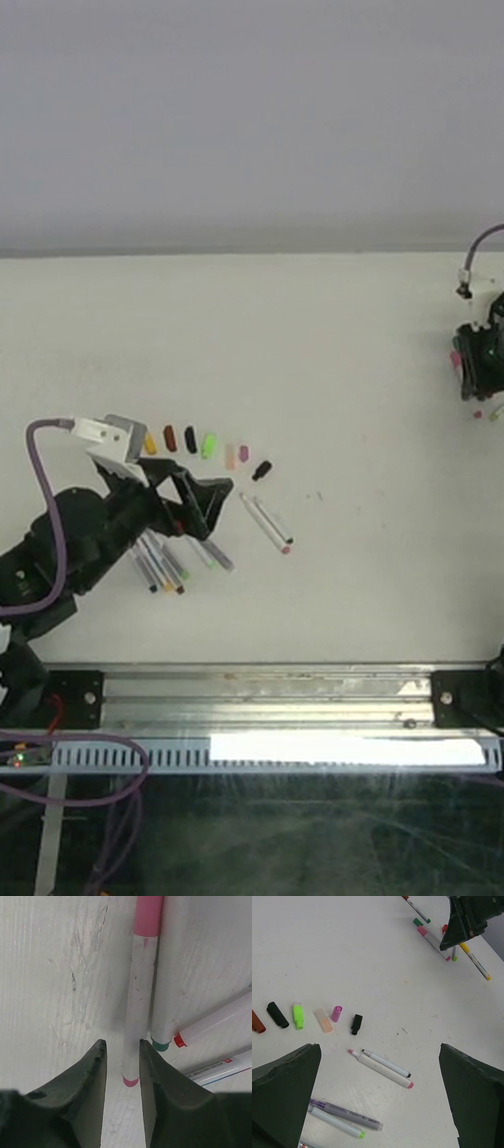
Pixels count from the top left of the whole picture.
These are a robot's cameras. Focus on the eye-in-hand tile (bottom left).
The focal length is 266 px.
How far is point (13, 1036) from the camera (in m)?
0.170
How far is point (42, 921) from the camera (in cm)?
14.0
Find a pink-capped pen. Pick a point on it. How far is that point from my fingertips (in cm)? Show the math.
Where the fingertips would meet: pixel (123, 1045), depth ≈ 14.9 cm
Pink-capped pen: pixel (138, 984), depth ≈ 14.0 cm
Ahead = object depth - fingertip depth = 14.0 - 14.9 = -0.9 cm
Right of the fingertips ≈ 0.8 cm
Down from the fingertips ≈ -3.3 cm
Distance = √(ahead² + right² + down²) = √((-0.9)² + 0.8² + (-3.3)²) = 3.5 cm
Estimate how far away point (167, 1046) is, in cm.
15.4
